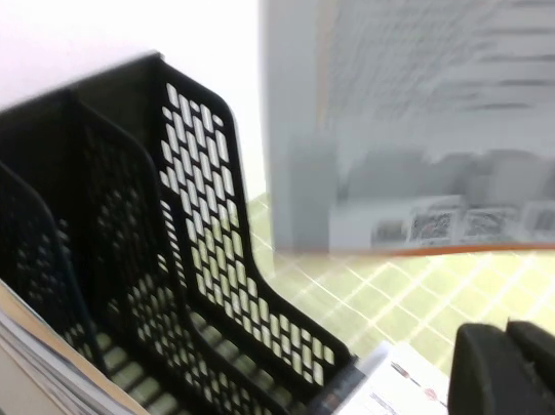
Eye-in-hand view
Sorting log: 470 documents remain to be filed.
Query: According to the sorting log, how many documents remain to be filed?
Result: There are 470 documents remaining to be filed.
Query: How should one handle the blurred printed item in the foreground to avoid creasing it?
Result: Grip its edge gently, without bending.
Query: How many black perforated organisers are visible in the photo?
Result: Only one.
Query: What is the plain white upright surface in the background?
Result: Wall.
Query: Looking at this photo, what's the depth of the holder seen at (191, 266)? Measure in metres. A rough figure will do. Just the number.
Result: 0.61
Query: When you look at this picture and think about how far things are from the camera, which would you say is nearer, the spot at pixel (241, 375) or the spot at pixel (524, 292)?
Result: spot at pixel (241, 375)
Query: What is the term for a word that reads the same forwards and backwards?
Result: Such a word is called a palindrome.
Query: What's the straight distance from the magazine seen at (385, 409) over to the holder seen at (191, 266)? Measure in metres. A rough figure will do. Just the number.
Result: 0.23
